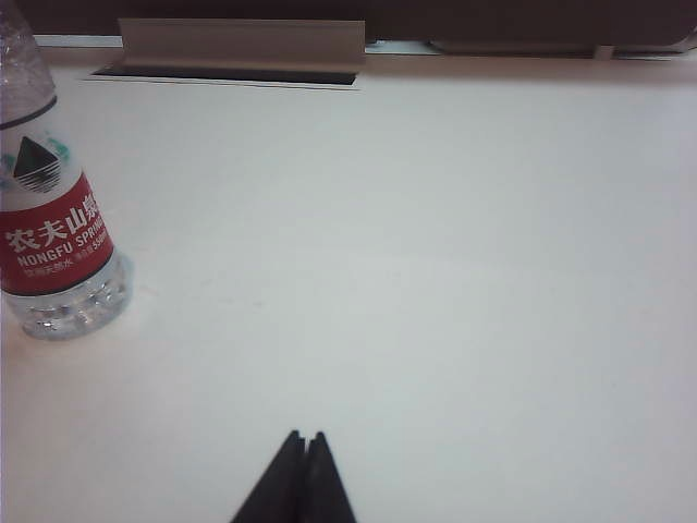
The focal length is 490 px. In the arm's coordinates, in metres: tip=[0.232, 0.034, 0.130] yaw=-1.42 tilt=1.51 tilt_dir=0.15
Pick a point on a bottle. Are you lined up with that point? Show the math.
Bottle: at (50, 230)
Going straight down, the gripper lands: below the image
Offset right in the image ≈ -0.150 m
Offset up in the image ≈ 0.157 m
Image right, in the arm's axes = (cos(yaw), sin(yaw)) = (cos(-1.42), sin(-1.42)) = (0.150, -0.989)
Image up, in the arm's axes = (-sin(yaw), cos(yaw)) = (0.989, 0.150)
Move = offset right × image right + offset up × image up = -0.150 × (0.150, -0.989) + 0.157 × (0.989, 0.150) = (0.133, 0.172) m
Goal = tip + move = (0.232, 0.034) + (0.133, 0.172) = (0.365, 0.206) m
Distance to move = √(0.133² + 0.172²) = 0.217 m
Lined up (within 0.02 m)? 0.217 ≥ 0.02, so no
